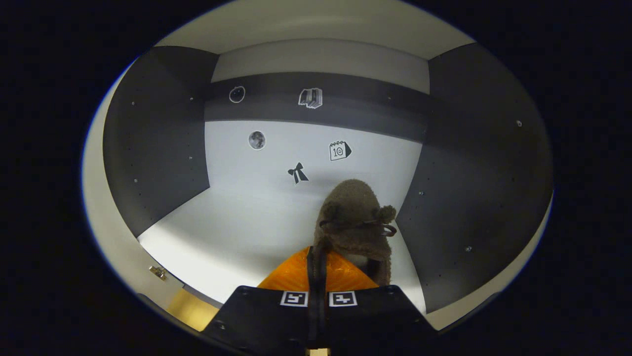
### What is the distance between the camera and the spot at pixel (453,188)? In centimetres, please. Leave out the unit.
16

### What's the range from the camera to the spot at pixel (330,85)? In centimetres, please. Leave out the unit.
25

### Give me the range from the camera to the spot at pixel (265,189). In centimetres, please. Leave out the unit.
36

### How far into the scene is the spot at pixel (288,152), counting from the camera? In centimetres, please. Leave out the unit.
31

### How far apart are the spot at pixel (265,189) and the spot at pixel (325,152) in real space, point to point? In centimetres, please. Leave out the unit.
17

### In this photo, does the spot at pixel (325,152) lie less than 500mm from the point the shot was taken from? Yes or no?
yes

